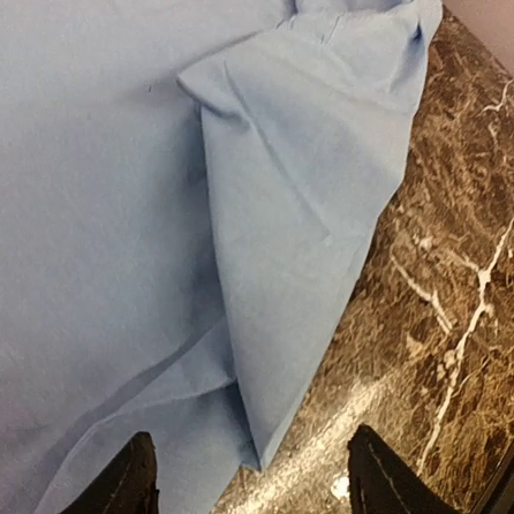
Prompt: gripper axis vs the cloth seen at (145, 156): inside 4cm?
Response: No.

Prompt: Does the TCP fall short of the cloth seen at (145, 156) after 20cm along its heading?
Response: No.

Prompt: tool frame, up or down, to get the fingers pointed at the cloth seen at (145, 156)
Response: Up.

